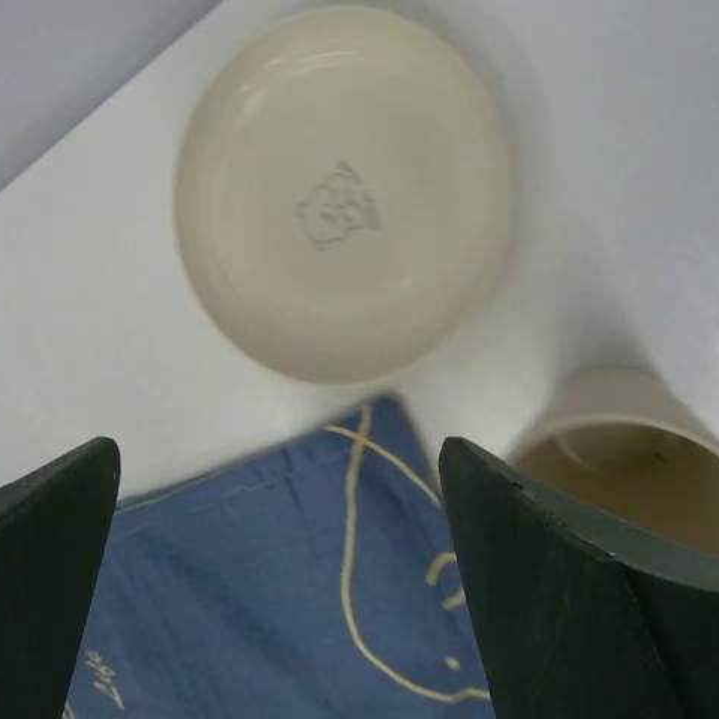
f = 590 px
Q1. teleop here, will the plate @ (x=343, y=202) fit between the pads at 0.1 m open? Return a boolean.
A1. false

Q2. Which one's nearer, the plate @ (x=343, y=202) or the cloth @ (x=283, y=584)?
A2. the plate

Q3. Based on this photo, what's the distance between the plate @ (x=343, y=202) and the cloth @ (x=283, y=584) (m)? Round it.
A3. approximately 0.26 m

